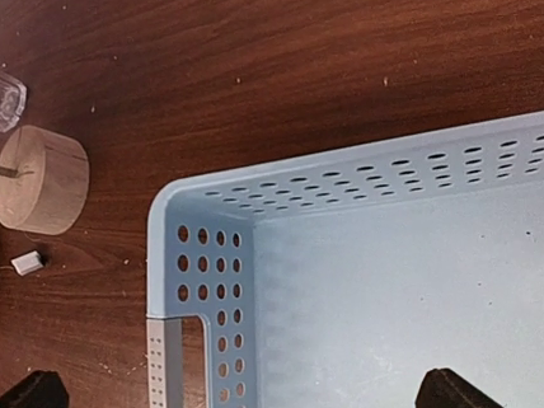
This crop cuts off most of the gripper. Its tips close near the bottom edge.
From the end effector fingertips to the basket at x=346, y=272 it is 15.2 centimetres.
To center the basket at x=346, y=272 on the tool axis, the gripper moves 6.0 centimetres right and 5.7 centimetres down.
